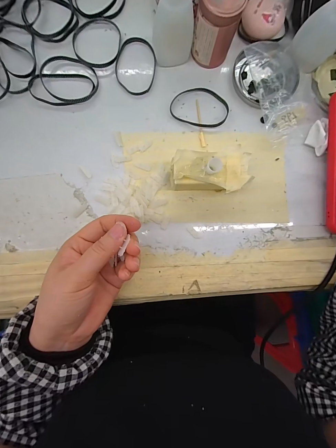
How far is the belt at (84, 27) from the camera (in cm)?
24.9
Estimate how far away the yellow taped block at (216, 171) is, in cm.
23.0
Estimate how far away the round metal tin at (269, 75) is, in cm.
25.2
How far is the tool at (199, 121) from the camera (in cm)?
25.4
